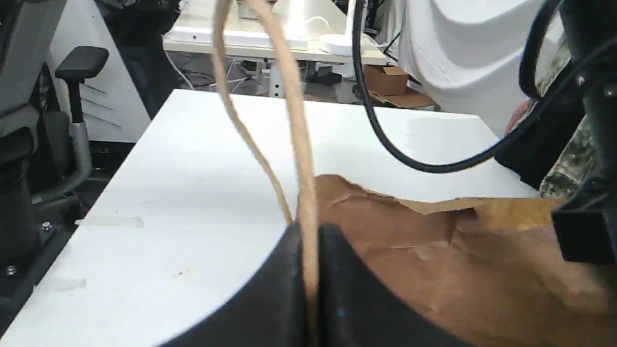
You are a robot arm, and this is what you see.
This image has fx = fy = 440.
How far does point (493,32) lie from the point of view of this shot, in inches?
93.3 in.

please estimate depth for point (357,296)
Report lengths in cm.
7.8 cm.

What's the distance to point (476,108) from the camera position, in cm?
259.5 cm.

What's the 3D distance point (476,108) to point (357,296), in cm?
270.5 cm.

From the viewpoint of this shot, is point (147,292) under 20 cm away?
No.

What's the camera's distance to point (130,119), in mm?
2146 mm.

